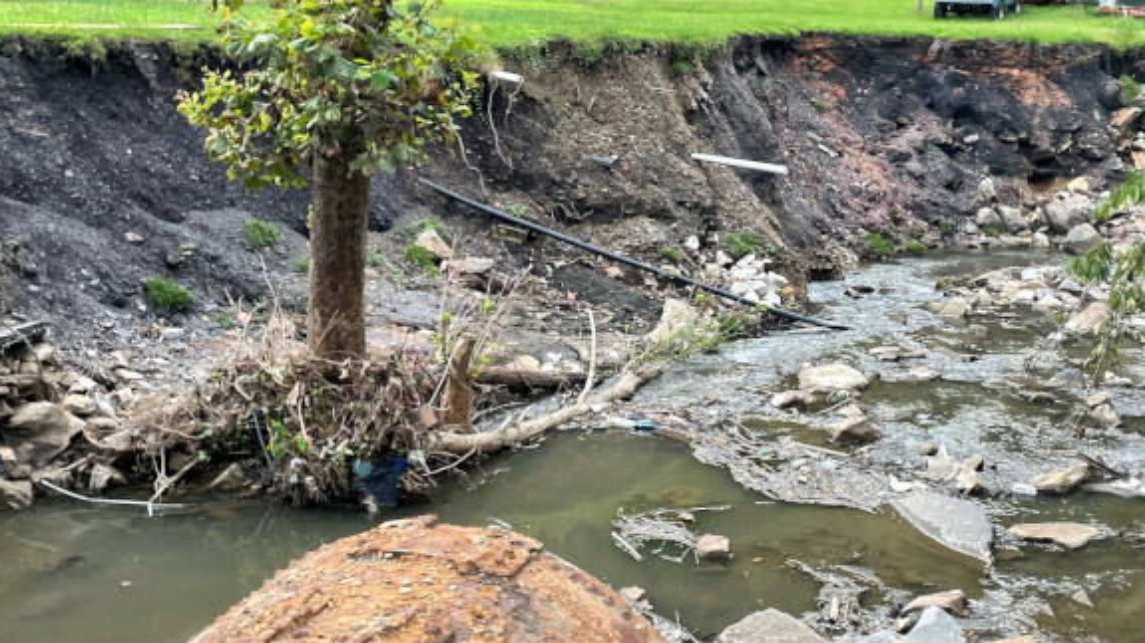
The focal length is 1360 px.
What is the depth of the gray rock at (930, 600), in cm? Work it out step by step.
Opposite edges: (905, 602), (968, 602)
Real size ≈ 36.5 cm
Apparent size = 968 − 905 = 63 px
Distance = focal length × real size ÷ apparent size = 1360 × 36.5 ÷ 63 = 787.9 cm
